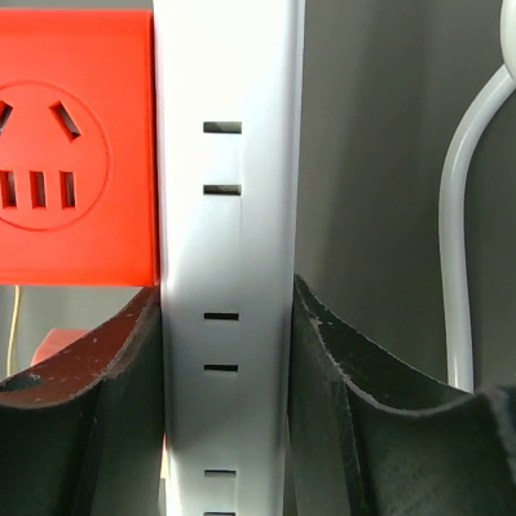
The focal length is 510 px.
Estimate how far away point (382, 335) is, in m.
0.18
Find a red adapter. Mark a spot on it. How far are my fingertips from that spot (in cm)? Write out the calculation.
Where the fingertips would meet: pixel (228, 286), depth ≈ 14.9 cm
Red adapter: pixel (13, 117), depth ≈ 10.5 cm
Ahead = object depth - fingertip depth = 10.5 - 14.9 = -4.4 cm
Right of the fingertips ≈ -4.4 cm
Down from the fingertips ≈ -4.1 cm
Distance = √(ahead² + right² + down²) = √((-4.4)² + (-4.4)² + (-4.1)²) = 7.5 cm
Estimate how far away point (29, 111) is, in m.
0.10
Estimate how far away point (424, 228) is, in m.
0.17
